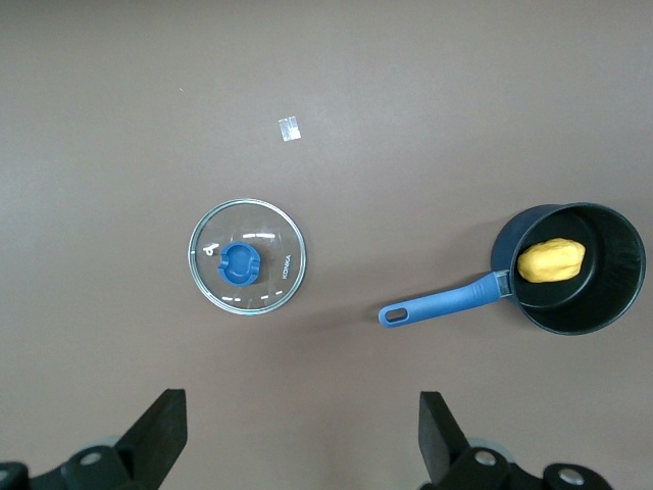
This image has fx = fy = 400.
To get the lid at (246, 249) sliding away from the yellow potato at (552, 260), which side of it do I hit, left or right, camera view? Right
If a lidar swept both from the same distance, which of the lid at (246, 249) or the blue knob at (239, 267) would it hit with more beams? The lid
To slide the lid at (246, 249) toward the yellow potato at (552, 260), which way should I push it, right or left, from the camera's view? Right
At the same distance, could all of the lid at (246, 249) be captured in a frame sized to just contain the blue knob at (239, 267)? No
